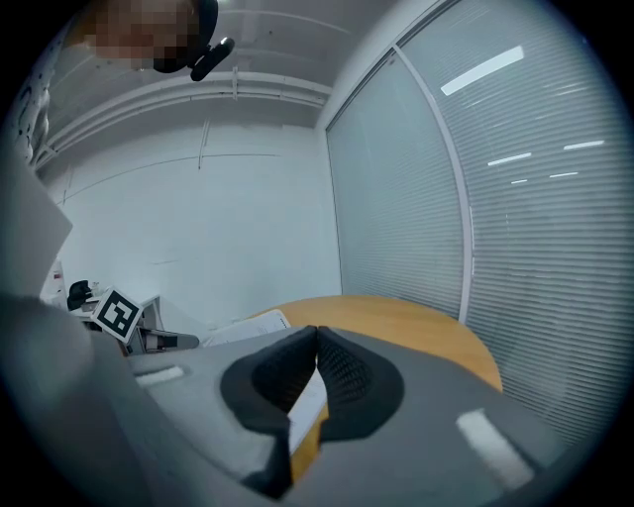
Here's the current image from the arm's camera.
the spot at pixel 355,267 z-depth (feet) ... 4
the spot at pixel 314,160 z distance from camera (feet) ... 6
closer to camera (the spot at pixel 358,211 vs the spot at pixel 251,284) ... spot at pixel 358,211
the spot at pixel 373,216 depth estimate (feet) ... 3
the spot at pixel 258,130 compared to the spot at pixel 442,165, nearer ... spot at pixel 442,165
the spot at pixel 355,267 to the spot at pixel 258,130 dist (feet) ... 6
